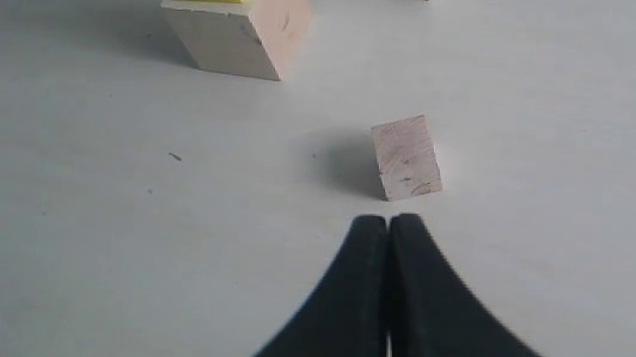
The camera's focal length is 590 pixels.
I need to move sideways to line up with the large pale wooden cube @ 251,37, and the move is 98 millimetres left.
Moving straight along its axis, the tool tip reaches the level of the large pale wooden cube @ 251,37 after 345 millimetres.
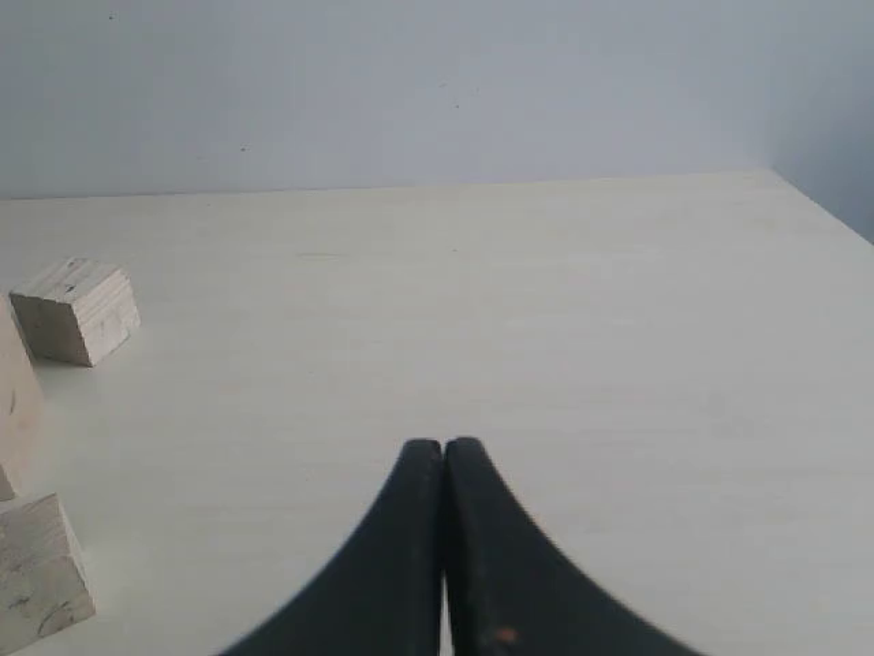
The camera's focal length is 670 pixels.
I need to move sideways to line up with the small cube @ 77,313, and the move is 218 millimetres left.
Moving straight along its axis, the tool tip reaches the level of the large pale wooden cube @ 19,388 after 239 millimetres.
